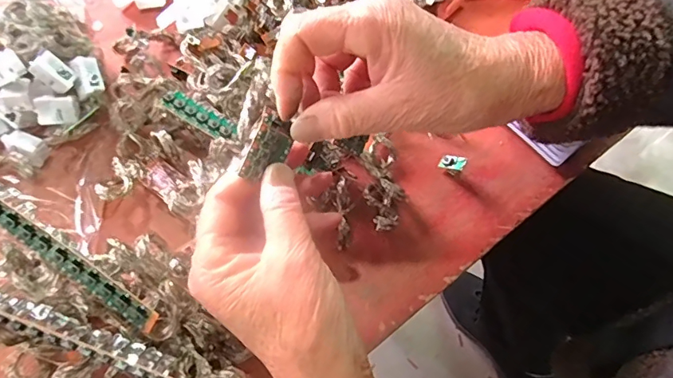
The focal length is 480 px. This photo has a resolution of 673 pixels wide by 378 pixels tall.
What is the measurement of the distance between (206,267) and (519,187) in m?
0.235

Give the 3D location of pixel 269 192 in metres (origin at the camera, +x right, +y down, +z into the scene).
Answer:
(-0.034, 0.002, 0.241)

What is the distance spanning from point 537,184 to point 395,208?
0.107 m

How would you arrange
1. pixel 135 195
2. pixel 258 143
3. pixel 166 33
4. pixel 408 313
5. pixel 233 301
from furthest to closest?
pixel 166 33 → pixel 135 195 → pixel 408 313 → pixel 258 143 → pixel 233 301

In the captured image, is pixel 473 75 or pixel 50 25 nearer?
pixel 473 75

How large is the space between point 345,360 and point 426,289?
0.111 meters

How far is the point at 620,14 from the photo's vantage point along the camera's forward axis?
0.779 feet

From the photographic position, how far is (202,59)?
378mm

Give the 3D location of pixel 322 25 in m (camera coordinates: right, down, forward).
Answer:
(-0.006, -0.076, 0.225)

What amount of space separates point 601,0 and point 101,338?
31.5 cm

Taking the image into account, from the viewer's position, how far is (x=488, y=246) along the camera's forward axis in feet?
1.090

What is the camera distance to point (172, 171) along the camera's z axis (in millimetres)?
341

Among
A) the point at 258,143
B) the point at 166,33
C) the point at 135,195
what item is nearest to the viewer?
the point at 258,143

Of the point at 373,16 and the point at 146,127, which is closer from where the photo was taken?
the point at 373,16

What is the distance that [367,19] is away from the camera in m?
0.225

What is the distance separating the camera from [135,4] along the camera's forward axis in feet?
1.373

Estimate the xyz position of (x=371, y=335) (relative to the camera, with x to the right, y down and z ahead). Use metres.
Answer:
(0.022, 0.092, 0.304)

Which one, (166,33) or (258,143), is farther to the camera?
(166,33)

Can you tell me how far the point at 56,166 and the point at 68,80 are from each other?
0.221ft

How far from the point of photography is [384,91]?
0.239 m

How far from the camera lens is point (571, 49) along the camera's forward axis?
0.242 metres

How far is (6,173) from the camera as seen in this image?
34.8cm
